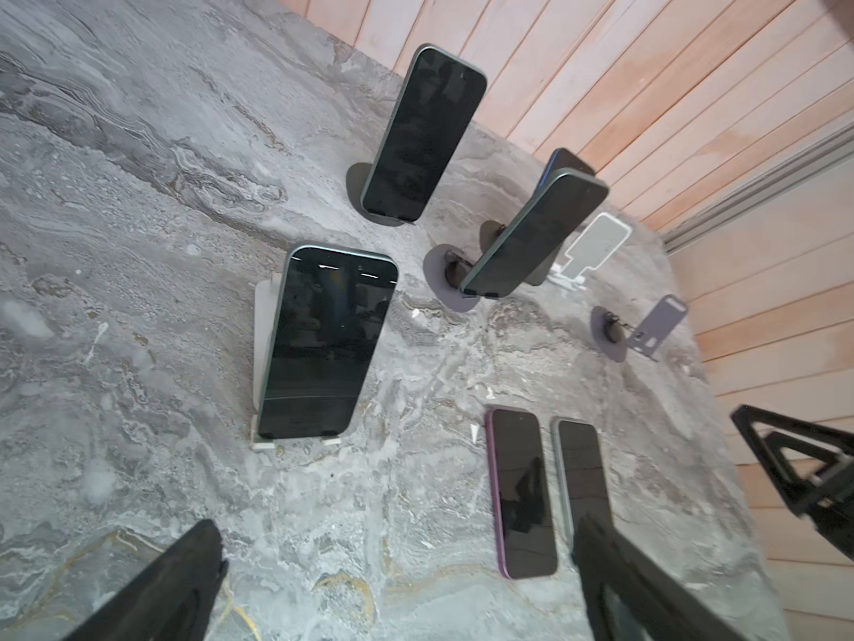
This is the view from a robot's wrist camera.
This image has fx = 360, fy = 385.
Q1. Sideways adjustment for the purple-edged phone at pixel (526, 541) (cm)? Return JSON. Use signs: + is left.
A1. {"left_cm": -12.7}

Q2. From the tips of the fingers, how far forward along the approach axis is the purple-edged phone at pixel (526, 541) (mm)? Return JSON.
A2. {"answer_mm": 161}

